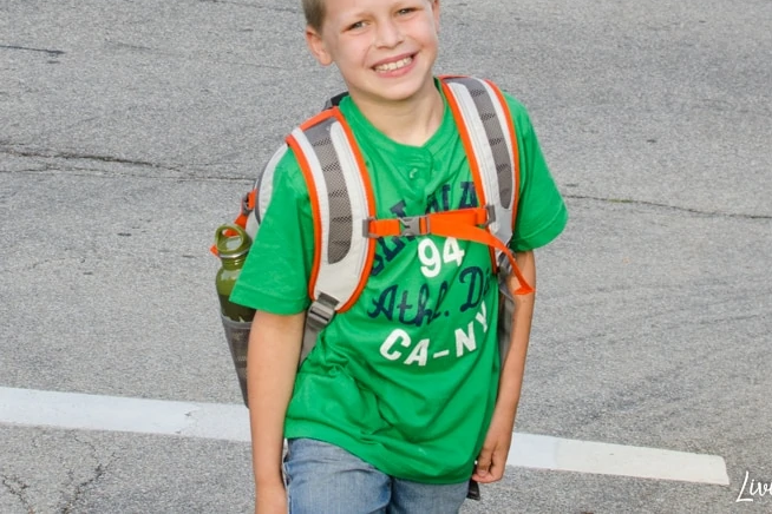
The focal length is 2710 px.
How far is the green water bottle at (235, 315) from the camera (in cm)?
537.2
